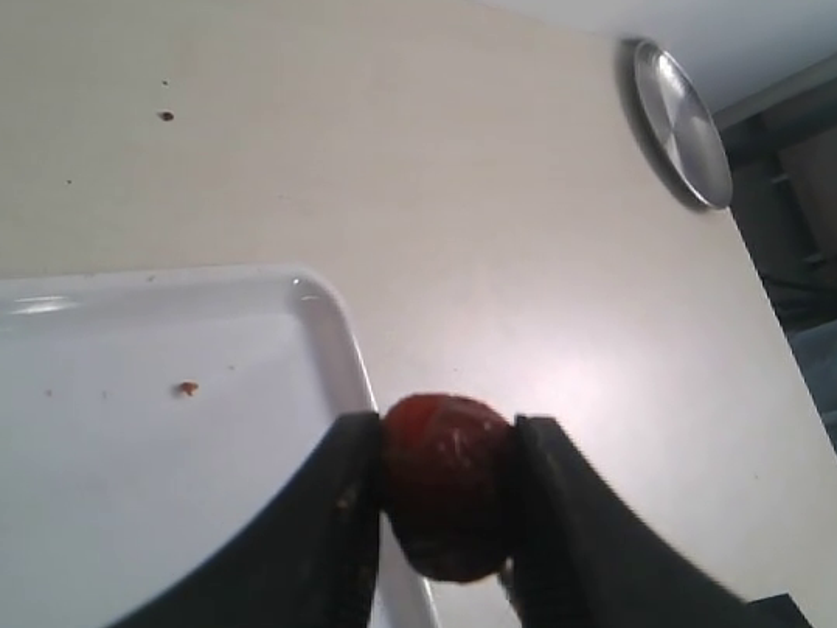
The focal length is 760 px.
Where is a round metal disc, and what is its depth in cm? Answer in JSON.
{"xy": [687, 137], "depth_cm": 84.3}
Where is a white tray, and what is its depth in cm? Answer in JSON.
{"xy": [100, 481], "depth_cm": 25.0}
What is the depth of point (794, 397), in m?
0.814
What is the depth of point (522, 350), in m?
0.464
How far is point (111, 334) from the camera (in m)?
0.270
